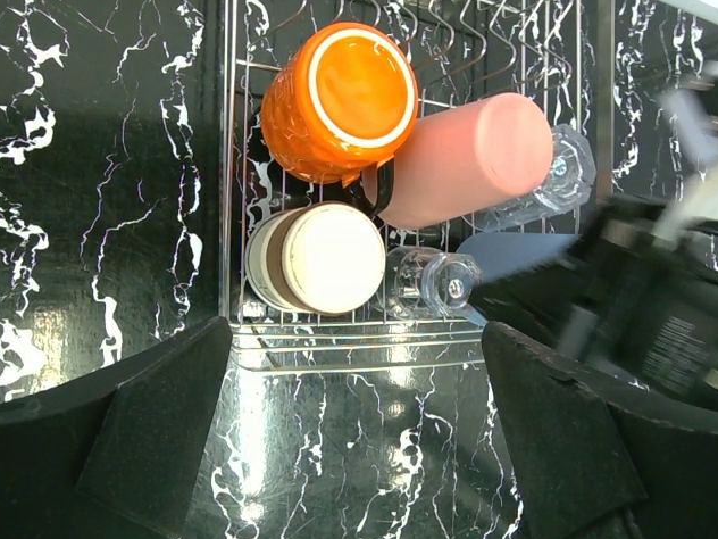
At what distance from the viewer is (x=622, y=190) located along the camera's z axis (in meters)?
0.534

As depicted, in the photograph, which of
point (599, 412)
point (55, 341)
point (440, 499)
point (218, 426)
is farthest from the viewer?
point (440, 499)

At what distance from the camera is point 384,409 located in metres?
0.400

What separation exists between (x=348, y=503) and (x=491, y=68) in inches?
17.37

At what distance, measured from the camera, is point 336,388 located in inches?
15.01

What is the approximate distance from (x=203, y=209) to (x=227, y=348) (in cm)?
21.3

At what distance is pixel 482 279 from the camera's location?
0.328 metres

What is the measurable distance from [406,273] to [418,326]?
0.265ft

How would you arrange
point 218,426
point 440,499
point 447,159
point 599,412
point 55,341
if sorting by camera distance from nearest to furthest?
point 599,412, point 447,159, point 55,341, point 218,426, point 440,499

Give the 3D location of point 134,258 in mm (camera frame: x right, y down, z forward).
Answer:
(-162, -8, 318)

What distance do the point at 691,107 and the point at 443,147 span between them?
0.126 m

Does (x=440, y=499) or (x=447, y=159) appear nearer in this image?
(x=447, y=159)

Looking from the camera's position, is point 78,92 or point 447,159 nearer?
point 447,159

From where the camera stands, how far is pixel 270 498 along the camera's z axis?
357 mm

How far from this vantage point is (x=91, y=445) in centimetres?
7.3

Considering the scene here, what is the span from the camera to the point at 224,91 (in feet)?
1.118

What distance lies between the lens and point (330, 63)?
0.850 ft

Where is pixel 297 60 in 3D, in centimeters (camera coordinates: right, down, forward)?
(-3.6, -12.2, 25.9)

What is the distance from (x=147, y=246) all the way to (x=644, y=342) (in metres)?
0.312

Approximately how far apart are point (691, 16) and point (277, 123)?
0.634 meters

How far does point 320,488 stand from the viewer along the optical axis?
0.374 meters

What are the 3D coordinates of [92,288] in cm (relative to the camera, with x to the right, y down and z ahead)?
(-18.6, 1.3, 30.7)

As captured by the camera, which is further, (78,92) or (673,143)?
(673,143)
